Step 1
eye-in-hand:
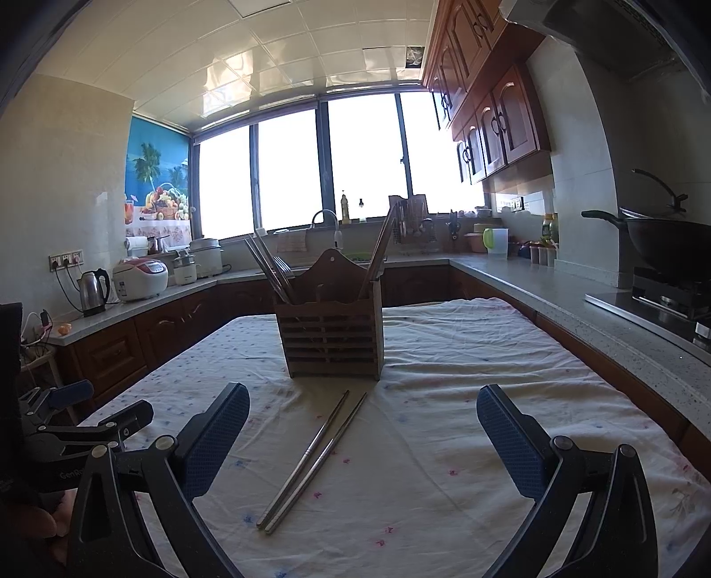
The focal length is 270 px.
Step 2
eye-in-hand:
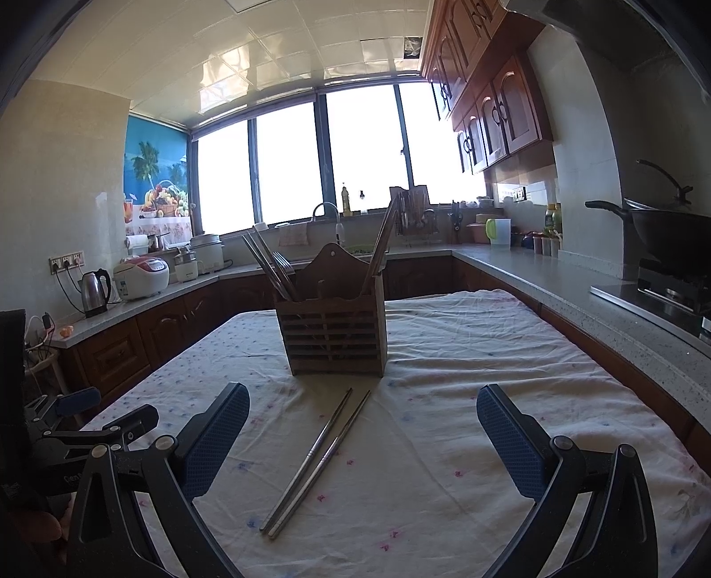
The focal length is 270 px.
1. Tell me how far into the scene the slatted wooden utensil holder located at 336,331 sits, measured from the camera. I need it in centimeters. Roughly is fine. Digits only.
37
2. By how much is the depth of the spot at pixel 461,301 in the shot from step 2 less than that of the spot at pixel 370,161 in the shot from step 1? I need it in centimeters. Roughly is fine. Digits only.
136
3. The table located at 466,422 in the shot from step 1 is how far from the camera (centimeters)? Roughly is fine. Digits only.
26
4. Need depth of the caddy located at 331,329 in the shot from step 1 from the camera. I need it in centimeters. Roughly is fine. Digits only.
37
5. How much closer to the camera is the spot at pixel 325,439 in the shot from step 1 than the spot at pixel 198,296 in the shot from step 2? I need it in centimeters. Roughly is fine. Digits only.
111
